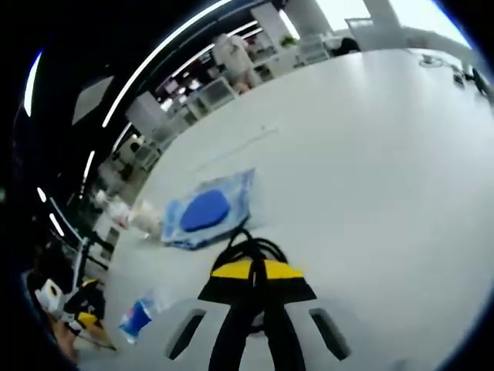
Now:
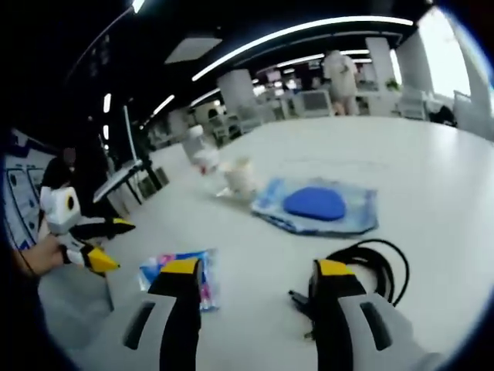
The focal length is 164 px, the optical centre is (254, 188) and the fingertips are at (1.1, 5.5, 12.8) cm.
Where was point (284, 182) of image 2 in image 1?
[180, 202]
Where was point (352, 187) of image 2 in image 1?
[233, 176]
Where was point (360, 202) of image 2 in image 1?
[238, 190]
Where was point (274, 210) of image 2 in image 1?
[175, 235]
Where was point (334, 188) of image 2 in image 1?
[218, 186]
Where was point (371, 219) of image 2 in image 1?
[245, 208]
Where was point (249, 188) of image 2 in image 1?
[156, 223]
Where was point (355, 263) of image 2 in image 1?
[237, 260]
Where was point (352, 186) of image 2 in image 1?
[233, 176]
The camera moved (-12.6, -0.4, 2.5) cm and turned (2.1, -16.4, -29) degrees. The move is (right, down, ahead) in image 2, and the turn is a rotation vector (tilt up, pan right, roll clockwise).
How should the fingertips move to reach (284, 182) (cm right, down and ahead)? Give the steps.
Same point in image 1: (180, 202)
Lens distortion: too large to triangulate
Estimated depth ≈ 33.6 cm
Right of the camera = (x - centre x) · depth / focal length = (284 - 254) · 33.6 / 164 = 6.1 cm
Down from the camera = (y - centre y) · depth / focal length = (182 - 188) · 33.6 / 164 = -1.2 cm
Offset = (right, down, depth) - fingertips = (6.1, -1.2, 33.6) - (1.1, 5.5, 12.8) = (5.0, -6.7, 20.8) cm
Between the fingers? no
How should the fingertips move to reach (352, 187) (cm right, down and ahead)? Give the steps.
Same point in image 1: (233, 176)
Lens distortion: too large to triangulate
Estimated depth ≈ 26.4 cm
Right of the camera ≈ 17.9 cm
Down from the camera ≈ -0.2 cm
Offset = (right, down, depth) - fingertips = (17.9, -0.2, 26.4) - (1.1, 5.5, 12.8) = (16.8, -5.7, 13.6) cm
Between the fingers? no
